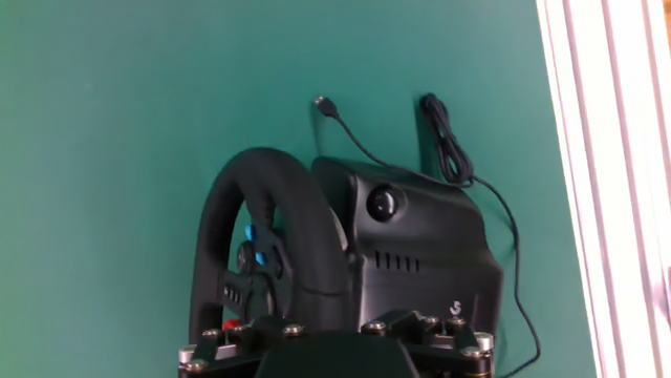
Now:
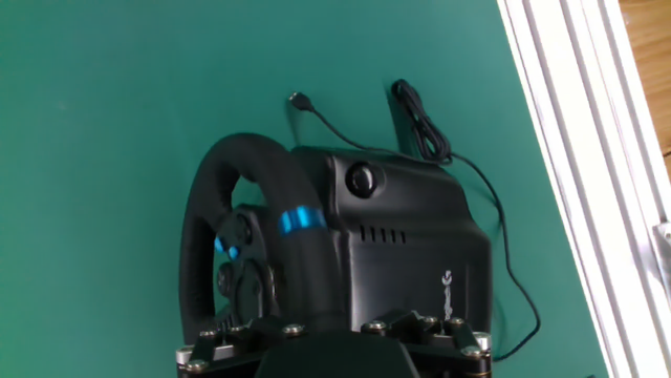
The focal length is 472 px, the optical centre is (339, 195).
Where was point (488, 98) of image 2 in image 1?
[517, 120]
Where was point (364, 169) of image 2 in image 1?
[386, 193]
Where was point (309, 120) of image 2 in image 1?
[332, 127]
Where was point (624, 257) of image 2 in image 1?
[634, 293]
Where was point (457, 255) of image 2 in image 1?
[468, 285]
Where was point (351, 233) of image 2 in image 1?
[366, 259]
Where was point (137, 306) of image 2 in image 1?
[147, 292]
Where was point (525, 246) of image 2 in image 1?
[536, 272]
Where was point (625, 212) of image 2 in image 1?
[641, 249]
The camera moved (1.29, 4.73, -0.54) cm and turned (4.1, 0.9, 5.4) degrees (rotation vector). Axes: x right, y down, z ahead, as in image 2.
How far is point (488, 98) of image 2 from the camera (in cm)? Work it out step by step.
In image 1: (517, 120)
Lens distortion: small
With the camera's turn undone = (517, 120) rotated by (-4.1, -0.9, -5.4) degrees = (501, 139)
Parallax in y = 139 - 98 = 41 px
Pixels from centre = 139 - 195 = -56 px
Depth = (focal length * move down - pixels from centre * move ahead) / parallax = (472 * 4.73 - (-56) * (-0.54)) / 41 = (2232.56 - 30.24) / 41 = 2202.32 / 41 = 53.7 cm
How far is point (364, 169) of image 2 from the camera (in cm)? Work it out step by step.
In image 1: (386, 193)
Lens distortion: small
With the camera's turn undone = (386, 193) rotated by (-4.1, -0.9, -5.4) degrees = (380, 223)
Parallax in y = 223 - 169 = 54 px
Pixels from centre = 223 - 195 = 28 px
Depth = (focal length * move down - pixels from centre * move ahead) / parallax = (472 * 4.73 - 28 * (-0.54)) / 54 = (2232.56 - (-15.12)) / 54 = 2247.68 / 54 = 41.6 cm
